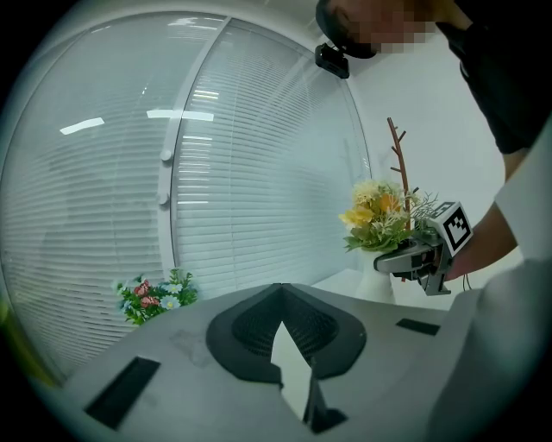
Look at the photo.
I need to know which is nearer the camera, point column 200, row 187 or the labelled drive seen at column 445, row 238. I don't see a labelled drive.
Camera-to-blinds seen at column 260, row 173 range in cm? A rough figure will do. The depth is 39 cm.
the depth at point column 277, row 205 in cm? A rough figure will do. 42 cm.
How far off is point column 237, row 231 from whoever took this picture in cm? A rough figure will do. Roughly 36 cm from the viewpoint.
